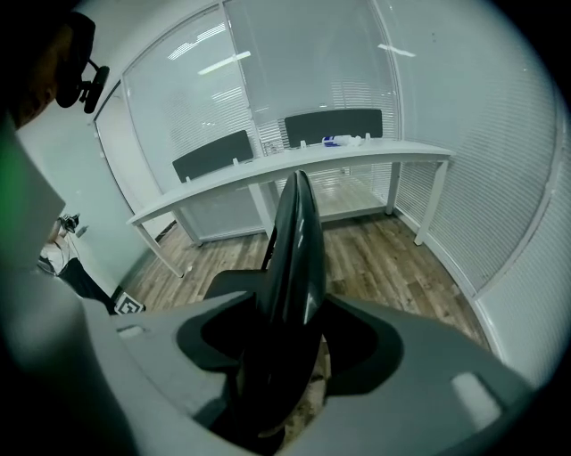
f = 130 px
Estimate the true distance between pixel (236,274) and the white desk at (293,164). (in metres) Approximately 0.55m.
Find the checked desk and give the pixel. No checked desk in view, so I can't say.
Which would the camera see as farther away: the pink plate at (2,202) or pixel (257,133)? I don't see any pink plate in this image.
